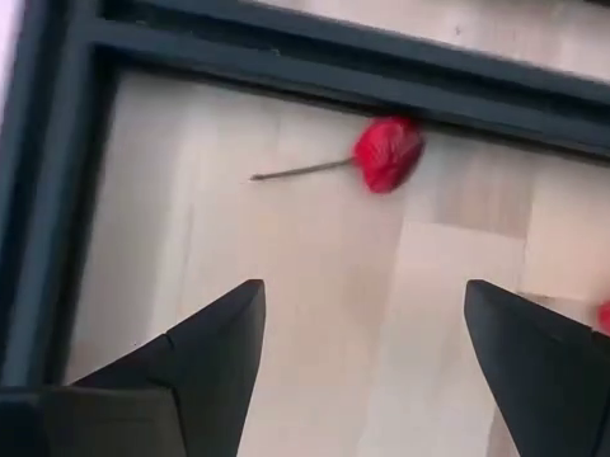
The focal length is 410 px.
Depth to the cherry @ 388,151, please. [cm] roughly 12.1 cm
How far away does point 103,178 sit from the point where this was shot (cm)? roughly 13.3 cm
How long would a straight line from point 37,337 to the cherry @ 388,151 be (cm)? roughly 11.1 cm
